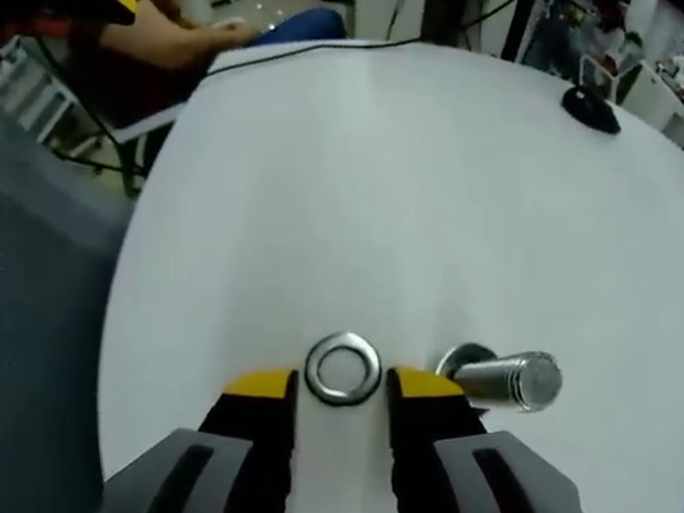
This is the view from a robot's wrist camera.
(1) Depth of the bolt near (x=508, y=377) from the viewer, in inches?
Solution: 2.7 in from the camera.
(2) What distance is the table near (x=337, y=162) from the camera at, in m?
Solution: 0.179 m from the camera.
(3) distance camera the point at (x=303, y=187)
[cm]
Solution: Looks like 17.0 cm.
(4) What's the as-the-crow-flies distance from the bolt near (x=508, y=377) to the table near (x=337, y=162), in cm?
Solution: The distance is about 15.7 cm.
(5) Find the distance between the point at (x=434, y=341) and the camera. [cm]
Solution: It's 13.1 cm away.
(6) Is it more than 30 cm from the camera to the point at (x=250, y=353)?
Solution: no
